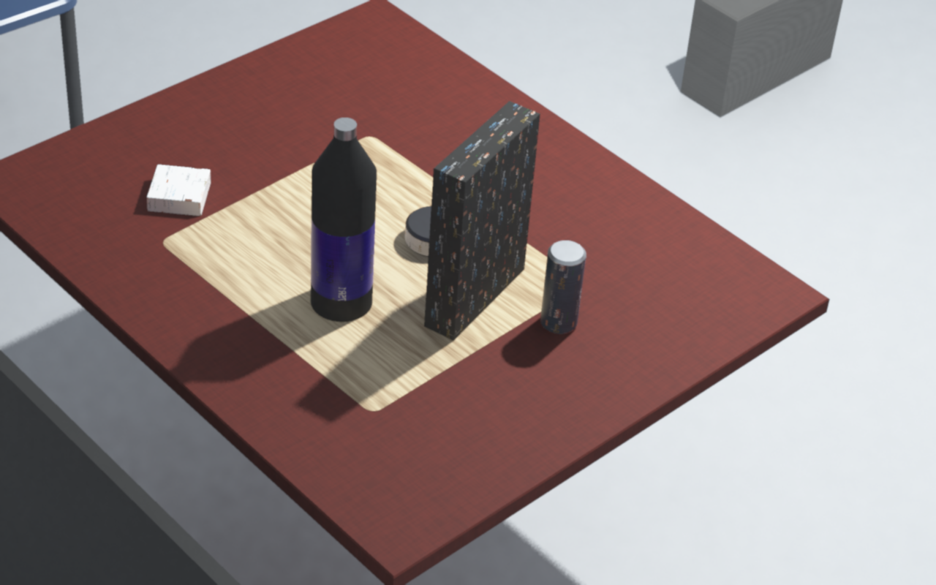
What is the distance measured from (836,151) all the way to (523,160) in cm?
169.5

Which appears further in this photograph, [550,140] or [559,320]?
[550,140]

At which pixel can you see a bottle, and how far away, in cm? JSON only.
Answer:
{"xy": [343, 227], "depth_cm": 265.1}

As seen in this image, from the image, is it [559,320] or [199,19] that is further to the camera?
[199,19]

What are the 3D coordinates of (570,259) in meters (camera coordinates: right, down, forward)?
(0.140, -0.044, 2.687)

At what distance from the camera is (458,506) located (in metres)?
2.514

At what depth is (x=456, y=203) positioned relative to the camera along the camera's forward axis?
8.509ft

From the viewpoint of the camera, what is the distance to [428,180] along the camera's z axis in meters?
3.017

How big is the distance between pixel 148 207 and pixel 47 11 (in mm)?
898

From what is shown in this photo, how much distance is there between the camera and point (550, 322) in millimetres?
2757

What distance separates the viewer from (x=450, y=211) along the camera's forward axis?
2608mm

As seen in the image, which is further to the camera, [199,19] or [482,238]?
[199,19]

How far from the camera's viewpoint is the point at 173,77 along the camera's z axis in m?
4.298

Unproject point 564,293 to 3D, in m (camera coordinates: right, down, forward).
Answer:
(0.134, 0.002, 2.716)

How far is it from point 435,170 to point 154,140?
652 millimetres

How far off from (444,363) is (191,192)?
19.49 inches

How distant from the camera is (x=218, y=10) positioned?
4.506 metres

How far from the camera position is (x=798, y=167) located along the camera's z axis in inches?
164.75
